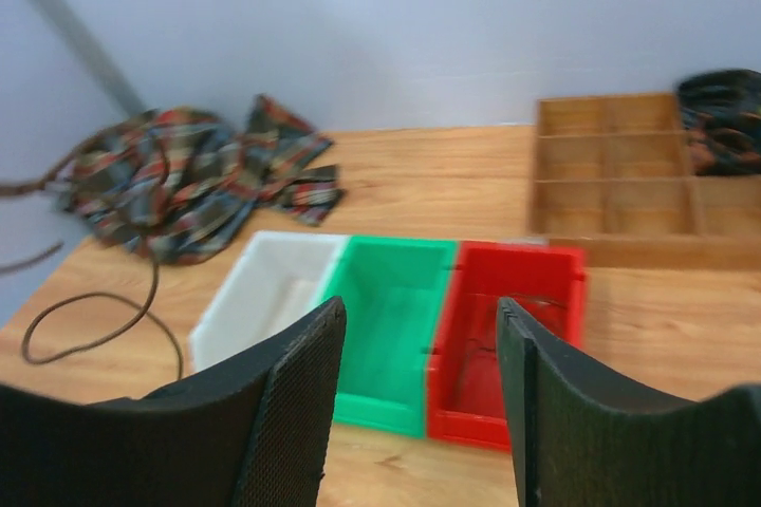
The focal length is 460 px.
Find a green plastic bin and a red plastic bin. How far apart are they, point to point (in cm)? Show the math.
Green plastic bin: at (389, 280), depth ≈ 51.9 cm
Red plastic bin: at (529, 274), depth ≈ 44.7 cm
Offset in the image plane ≈ 14.5 cm
Depth offset = 51.9 - 44.7 = 7.2 cm
Straight-line distance = sqrt(offset in the image plane^2 + depth offset^2) = sqrt(14.5^2 + 7.2^2) = 16.2 cm
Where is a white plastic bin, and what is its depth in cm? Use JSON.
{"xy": [274, 285], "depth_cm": 54.5}
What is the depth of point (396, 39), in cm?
62.9
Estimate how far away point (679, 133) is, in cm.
53.6
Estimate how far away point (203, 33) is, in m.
0.68
